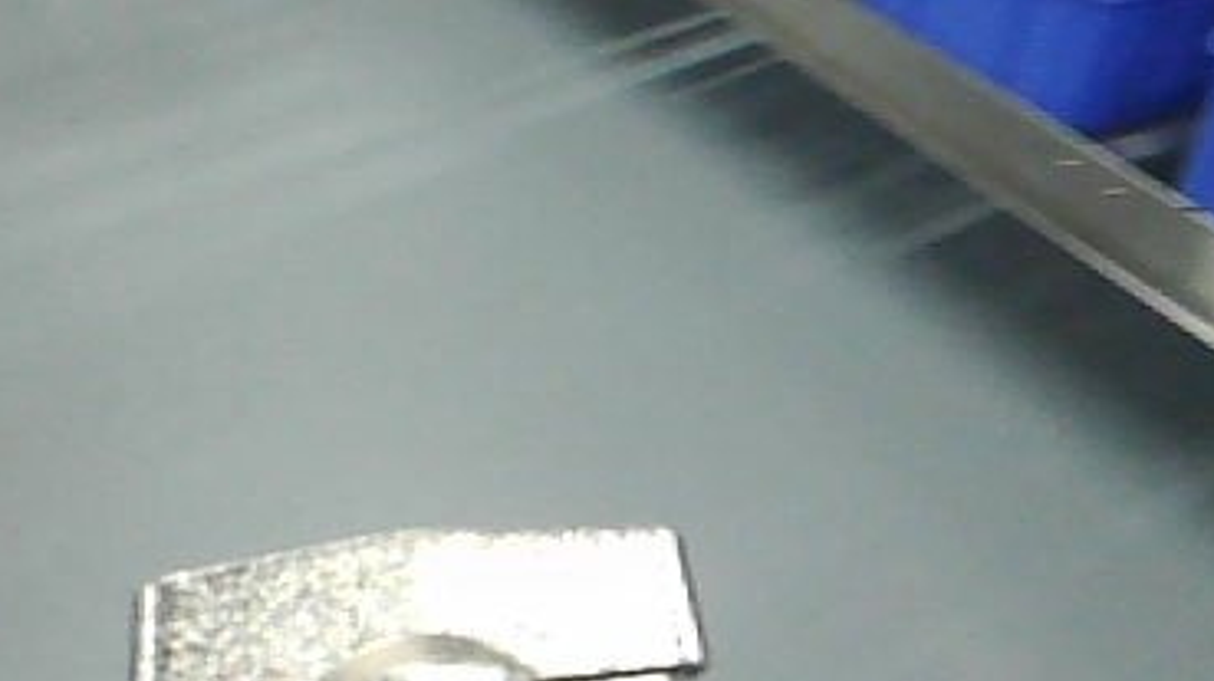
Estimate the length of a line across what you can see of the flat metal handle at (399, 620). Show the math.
True size ~ 7.0 cm
Edges: (132, 648), (691, 591)
Apparent size = sqrt((691 - 132)**2 + (648 - 591)**2) = 562 px
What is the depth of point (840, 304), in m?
1.914
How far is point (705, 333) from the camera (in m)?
1.884
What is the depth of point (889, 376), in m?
1.809
